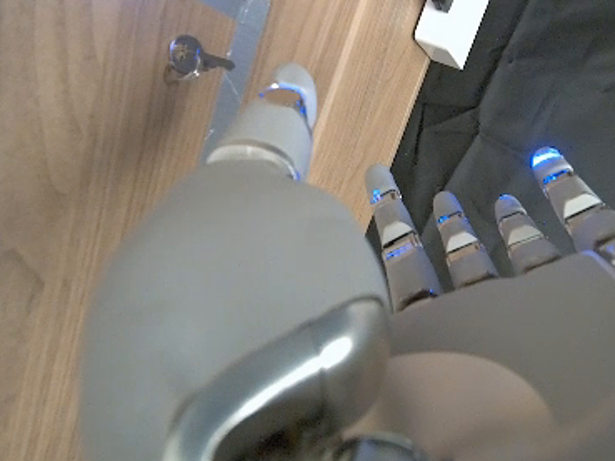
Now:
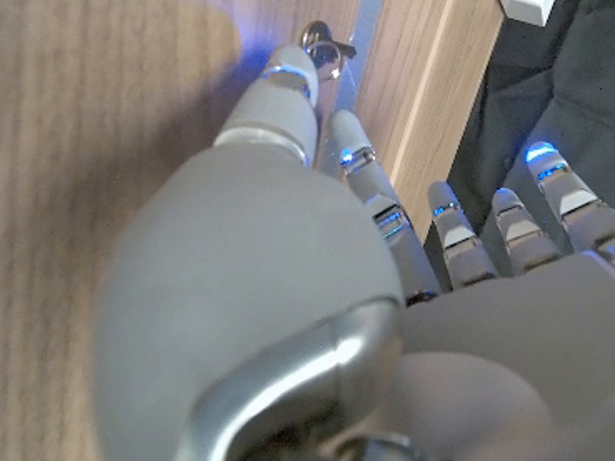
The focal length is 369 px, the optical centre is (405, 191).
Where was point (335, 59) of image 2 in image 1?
[211, 68]
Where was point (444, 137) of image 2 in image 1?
[366, 159]
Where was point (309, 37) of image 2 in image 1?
[176, 46]
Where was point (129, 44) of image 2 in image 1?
out of view
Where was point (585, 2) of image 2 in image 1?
[507, 52]
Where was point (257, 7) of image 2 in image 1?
[118, 17]
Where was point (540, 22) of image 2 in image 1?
[457, 65]
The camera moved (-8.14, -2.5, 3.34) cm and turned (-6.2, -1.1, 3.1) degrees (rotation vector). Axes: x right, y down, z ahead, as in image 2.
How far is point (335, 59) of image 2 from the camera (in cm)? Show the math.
Match in image 1: (211, 68)
Lens distortion: small, but non-square pixels can throw off triangulation
Depth ~ 17.8 cm
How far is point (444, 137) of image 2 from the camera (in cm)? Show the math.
Match in image 1: (366, 159)
Lens distortion: small
With the camera's turn undone = (366, 159) rotated by (6.2, 1.1, -3.1) degrees = (370, 120)
Parallax in x = 370 - 444 = -74 px
Pixels from centre = 370 - 405 = -35 px
Depth = (focal length * move right - pixels from centre * move ahead) / parallax = (369 * (-8.14) - (-35) * 3.34) / (-74) = (-3003.66 - (-116.9)) / (-74) = -2886.76 / (-74) = 39.0 cm
